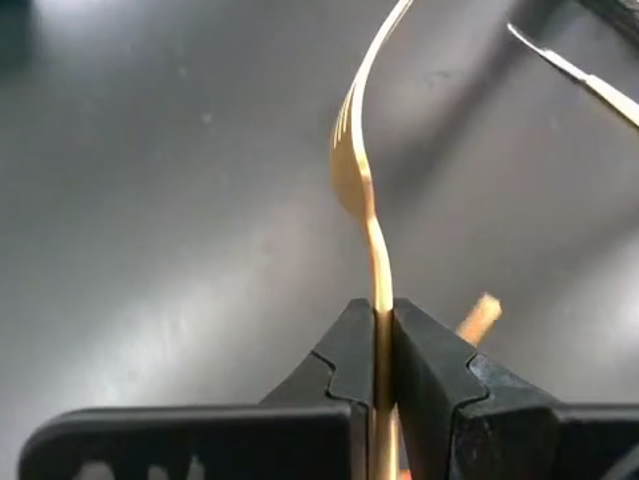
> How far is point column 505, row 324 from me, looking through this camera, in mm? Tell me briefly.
About 282 mm.
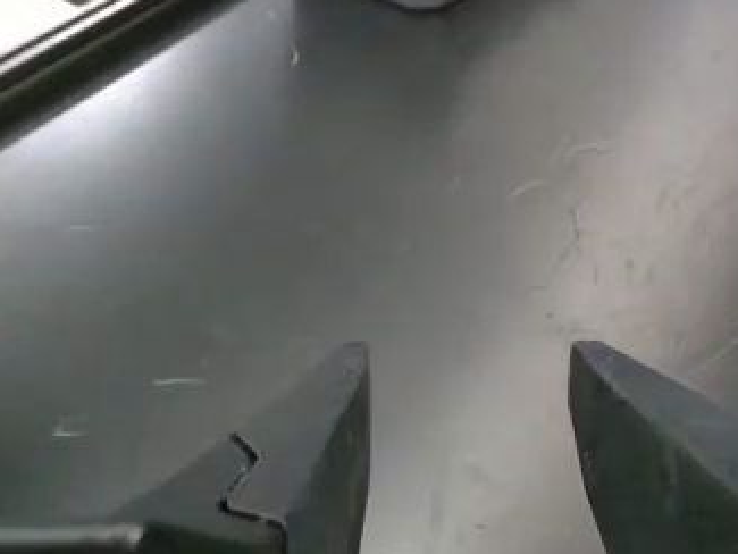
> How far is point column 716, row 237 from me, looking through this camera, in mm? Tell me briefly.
About 298 mm.
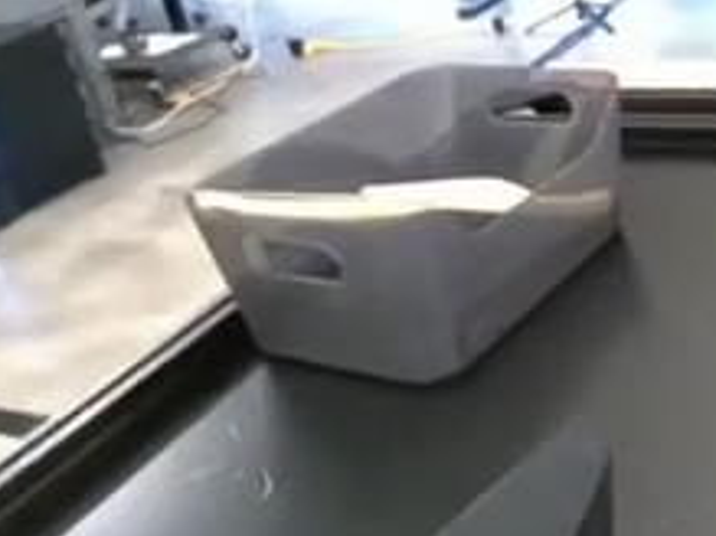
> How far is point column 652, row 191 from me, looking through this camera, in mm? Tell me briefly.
About 594 mm.
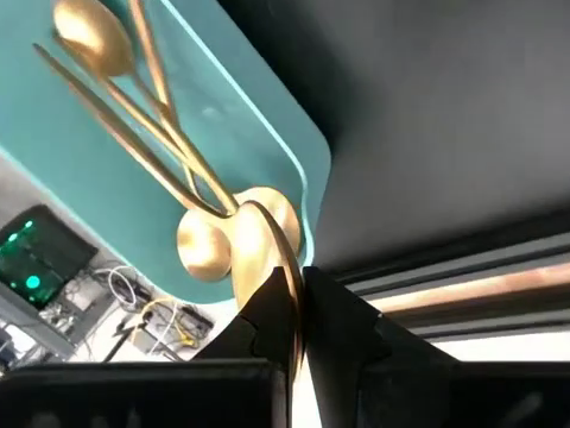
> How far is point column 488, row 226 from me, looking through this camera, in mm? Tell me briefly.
About 232 mm.
